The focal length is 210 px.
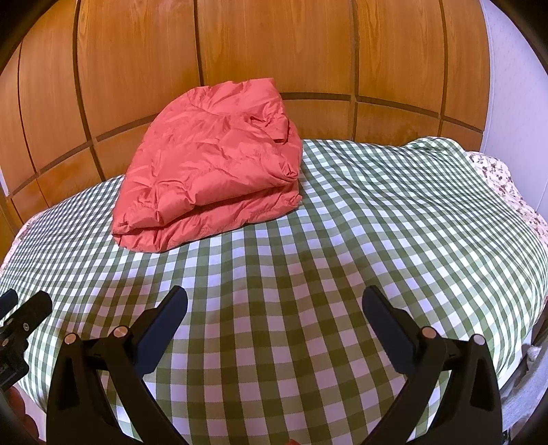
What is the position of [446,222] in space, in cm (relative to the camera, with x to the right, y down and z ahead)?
(28.9, -1.2, 25.2)

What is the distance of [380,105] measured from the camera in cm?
47.9

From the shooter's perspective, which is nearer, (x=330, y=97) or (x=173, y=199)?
(x=173, y=199)

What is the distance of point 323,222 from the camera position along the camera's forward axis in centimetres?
26.4

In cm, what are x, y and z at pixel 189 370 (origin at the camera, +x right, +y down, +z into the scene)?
(-6.3, 11.2, 13.1)

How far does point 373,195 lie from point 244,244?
23.0 cm

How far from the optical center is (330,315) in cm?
16.7

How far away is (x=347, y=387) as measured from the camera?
11.4cm

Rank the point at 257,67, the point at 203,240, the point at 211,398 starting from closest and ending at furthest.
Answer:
1. the point at 211,398
2. the point at 203,240
3. the point at 257,67

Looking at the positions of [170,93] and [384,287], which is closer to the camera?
[384,287]

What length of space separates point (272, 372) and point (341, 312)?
0.08 m

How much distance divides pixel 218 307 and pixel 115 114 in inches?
22.61

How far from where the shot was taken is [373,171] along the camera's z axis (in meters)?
0.39

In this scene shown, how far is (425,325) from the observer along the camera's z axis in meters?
0.14

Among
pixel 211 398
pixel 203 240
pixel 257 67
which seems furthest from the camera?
pixel 257 67

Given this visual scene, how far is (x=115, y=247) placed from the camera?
255 millimetres

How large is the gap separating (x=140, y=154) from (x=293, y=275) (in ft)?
0.92

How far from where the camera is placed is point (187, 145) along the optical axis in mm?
247

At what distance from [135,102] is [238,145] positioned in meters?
0.41

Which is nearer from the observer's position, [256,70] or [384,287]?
[384,287]

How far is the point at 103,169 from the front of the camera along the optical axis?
478mm

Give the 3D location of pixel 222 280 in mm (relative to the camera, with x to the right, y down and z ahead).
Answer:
(-46, 50, 204)
